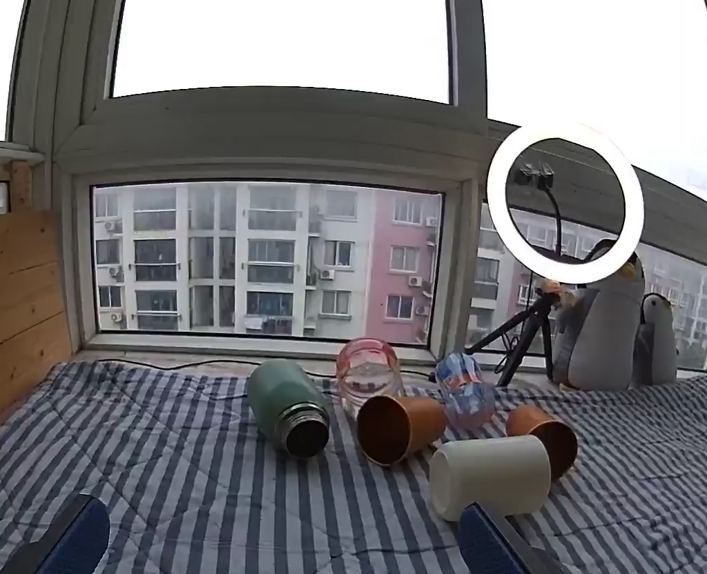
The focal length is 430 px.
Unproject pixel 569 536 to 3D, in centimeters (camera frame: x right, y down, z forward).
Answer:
(21.6, 21.7, 31.3)

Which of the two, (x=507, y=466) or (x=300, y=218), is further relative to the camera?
(x=300, y=218)

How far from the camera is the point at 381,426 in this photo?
441 mm

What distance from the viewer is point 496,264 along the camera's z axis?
77.1 centimetres

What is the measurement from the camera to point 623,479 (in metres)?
0.407

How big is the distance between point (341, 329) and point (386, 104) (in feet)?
1.351

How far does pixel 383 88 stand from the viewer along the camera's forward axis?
0.682 m

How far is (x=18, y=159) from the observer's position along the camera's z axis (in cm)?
50.3

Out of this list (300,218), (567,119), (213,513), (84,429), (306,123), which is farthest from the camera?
(300,218)

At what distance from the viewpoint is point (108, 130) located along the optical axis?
1.988 ft

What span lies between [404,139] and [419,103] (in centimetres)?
7.5

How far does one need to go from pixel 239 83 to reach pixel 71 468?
633 mm

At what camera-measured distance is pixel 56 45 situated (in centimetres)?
54.0

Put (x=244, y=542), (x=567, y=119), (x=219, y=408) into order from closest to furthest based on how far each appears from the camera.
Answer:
1. (x=244, y=542)
2. (x=219, y=408)
3. (x=567, y=119)

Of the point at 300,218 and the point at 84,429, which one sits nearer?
the point at 84,429

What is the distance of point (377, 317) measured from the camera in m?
0.788

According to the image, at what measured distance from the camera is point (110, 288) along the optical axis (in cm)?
71.7

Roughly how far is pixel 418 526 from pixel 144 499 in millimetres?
245

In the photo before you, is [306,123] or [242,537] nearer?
[242,537]

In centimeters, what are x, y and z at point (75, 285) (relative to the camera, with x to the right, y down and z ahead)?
(-49.8, -2.3, 65.6)

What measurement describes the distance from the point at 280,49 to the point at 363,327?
0.528m

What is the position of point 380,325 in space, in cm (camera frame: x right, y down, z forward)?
(5.1, 7.2, 79.2)

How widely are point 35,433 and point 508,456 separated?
50.4cm
